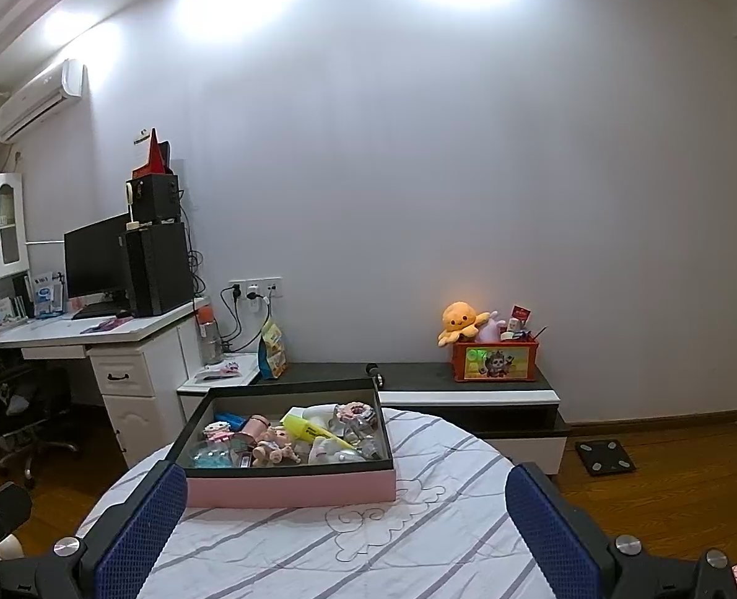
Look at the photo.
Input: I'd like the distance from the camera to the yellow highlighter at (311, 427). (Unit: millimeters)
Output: 482 millimeters from the camera.
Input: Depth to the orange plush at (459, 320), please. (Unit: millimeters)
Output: That's 1420 millimeters.
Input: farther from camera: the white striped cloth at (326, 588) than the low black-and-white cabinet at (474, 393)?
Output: no
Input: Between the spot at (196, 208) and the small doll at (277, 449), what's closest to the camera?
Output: The small doll at (277, 449) is nearer the lens.
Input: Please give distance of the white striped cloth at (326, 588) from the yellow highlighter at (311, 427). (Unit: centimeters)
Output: About 23.3 centimeters apart.
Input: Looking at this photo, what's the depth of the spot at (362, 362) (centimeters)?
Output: 167.0 centimeters from the camera.
